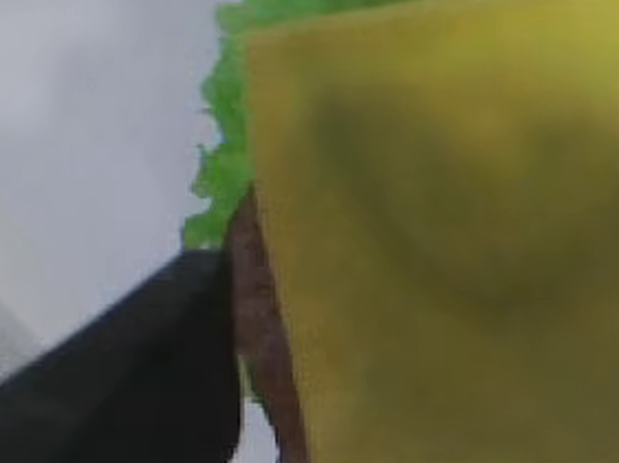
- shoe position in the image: can't see any shoe
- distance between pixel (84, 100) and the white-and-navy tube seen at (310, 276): no white-and-navy tube in this image
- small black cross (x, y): small black cross not found
